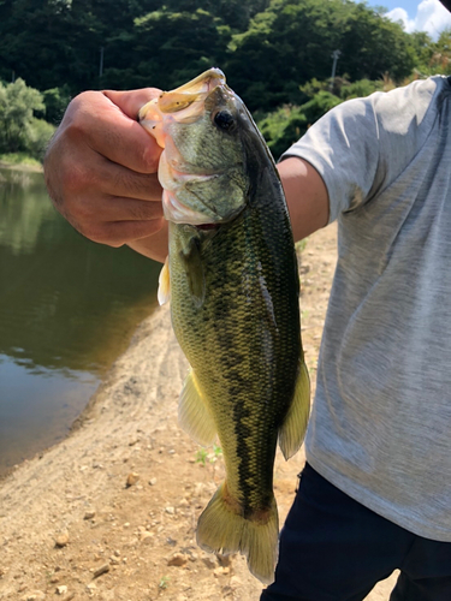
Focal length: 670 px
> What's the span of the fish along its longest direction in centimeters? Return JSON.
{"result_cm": 33.0}
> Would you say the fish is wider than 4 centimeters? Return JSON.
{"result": true}
